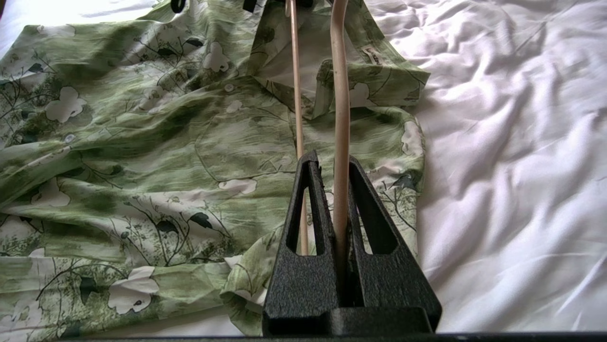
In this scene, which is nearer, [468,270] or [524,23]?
[468,270]

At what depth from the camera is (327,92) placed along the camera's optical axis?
0.369 m

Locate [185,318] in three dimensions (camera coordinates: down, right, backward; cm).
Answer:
(13.2, -10.7, -27.1)

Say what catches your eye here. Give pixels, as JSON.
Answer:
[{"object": "wire", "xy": [340, 142]}]

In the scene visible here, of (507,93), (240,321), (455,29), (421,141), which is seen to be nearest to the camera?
(240,321)

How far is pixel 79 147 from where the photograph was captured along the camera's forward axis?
341mm

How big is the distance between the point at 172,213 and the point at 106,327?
110 millimetres

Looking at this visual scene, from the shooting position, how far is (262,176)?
1.115 ft

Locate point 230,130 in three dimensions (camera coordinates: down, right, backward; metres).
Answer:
(-0.051, -0.093, -0.377)

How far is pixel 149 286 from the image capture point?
273mm

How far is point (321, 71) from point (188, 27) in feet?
0.801

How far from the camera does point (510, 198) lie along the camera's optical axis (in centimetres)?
31.5

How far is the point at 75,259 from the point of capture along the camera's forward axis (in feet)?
0.961

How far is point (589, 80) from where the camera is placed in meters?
0.395

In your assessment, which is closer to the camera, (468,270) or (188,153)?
(468,270)

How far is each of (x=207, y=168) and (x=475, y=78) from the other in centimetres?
36.7

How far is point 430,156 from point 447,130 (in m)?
0.046

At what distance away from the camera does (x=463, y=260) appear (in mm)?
286
